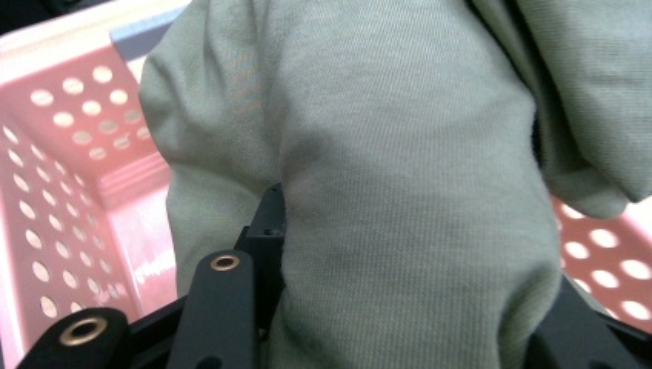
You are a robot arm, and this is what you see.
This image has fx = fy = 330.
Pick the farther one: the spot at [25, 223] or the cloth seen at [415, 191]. the spot at [25, 223]
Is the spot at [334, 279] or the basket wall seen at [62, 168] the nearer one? the spot at [334, 279]
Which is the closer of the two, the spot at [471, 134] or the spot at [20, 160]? the spot at [471, 134]
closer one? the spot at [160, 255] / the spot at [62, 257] the spot at [62, 257]
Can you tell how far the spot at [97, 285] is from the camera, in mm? ~160 mm
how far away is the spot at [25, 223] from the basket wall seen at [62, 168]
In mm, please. ~65 mm
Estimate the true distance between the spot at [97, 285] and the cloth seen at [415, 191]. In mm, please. ~169 mm
